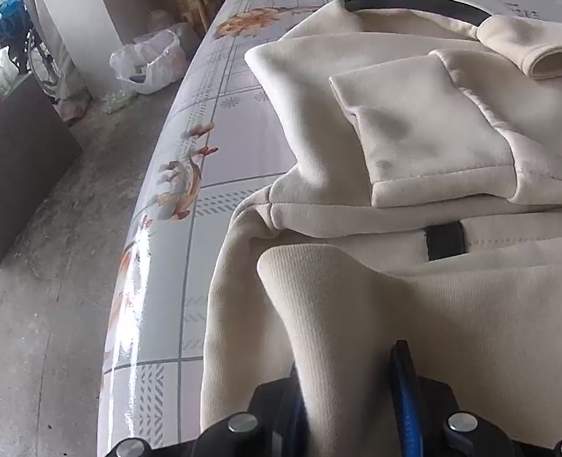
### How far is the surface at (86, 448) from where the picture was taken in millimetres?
589mm

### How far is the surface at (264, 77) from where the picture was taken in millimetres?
226mm

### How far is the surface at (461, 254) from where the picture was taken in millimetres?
131mm

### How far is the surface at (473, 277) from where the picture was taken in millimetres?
120mm

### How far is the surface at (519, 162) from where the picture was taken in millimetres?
128mm

